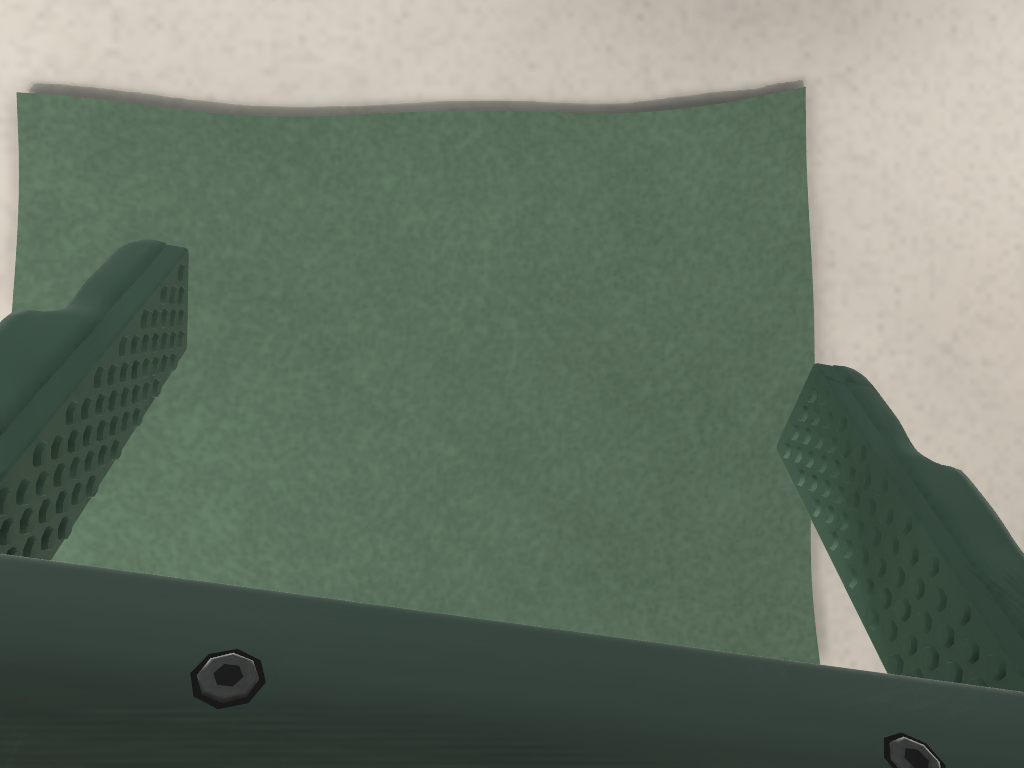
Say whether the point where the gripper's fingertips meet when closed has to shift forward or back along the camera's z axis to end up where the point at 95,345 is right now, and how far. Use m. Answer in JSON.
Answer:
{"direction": "back", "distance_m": 0.042}

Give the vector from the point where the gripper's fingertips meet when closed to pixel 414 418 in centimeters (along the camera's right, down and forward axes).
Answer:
(-3.1, 1.7, 12.5)

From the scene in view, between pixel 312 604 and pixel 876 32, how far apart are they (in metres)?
0.31

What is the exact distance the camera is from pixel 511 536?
28.2cm

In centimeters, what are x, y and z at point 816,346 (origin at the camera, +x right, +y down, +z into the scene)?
(10.8, -1.3, 29.8)

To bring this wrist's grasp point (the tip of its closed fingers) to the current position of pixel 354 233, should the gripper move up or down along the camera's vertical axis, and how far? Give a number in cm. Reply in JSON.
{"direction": "up", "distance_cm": 4.3}

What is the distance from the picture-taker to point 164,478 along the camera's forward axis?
0.879 feet

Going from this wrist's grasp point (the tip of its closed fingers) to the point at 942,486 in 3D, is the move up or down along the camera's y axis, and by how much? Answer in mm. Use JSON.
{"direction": "down", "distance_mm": 20}

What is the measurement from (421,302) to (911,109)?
0.19 m

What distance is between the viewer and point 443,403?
27.9cm

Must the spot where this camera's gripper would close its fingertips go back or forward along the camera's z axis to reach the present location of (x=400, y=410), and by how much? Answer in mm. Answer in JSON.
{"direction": "forward", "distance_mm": 124}

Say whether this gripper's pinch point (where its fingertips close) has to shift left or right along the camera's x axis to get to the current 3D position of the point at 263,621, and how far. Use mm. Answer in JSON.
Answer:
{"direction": "left", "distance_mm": 17}

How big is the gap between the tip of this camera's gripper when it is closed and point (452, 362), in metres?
0.13

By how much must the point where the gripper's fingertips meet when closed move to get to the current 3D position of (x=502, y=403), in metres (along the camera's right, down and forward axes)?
(-0.002, 0.012, 0.128)

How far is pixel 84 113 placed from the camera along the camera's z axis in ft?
0.86

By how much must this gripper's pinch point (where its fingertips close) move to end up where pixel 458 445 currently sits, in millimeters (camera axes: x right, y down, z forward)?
(-16, 26, 127)

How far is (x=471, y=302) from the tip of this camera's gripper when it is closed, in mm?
129

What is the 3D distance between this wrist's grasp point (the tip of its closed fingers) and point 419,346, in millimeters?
128

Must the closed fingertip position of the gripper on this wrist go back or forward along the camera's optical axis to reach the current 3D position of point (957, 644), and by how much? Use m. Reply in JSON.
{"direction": "back", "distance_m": 0.048}

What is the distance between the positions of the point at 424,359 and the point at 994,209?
8.38 inches
